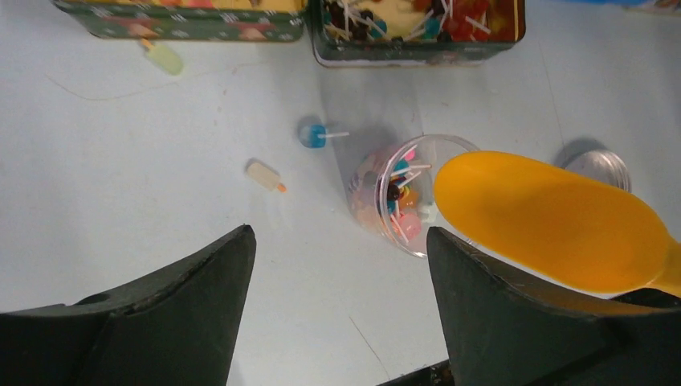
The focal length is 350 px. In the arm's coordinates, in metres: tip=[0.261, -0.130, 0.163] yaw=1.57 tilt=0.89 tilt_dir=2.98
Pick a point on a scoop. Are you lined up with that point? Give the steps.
Scoop: pixel (556, 220)
Going straight down, the gripper lands at: (304, 212)
Error right in the picture ~ 0.129 m
Error up in the picture ~ 0.002 m
Picture right, in the arm's axes = (cos(yaw), sin(yaw)) = (cos(1.57), sin(1.57)) = (0.001, 1.000)
Picture up, in the arm's axes = (-sin(yaw), cos(yaw)) = (-1.000, 0.001)
Move = error right * picture right + error up * picture up = 0.129 * (0.001, 1.000) + 0.002 * (-1.000, 0.001) = (-0.002, 0.129) m
Goal = tip + move = (0.261, -0.130) + (-0.002, 0.129) = (0.259, -0.001) m
Distance to move = sqrt((-0.002)**2 + 0.129**2) = 0.129 m
Lined up (within 0.02 m)? 0.129 >= 0.02, so no
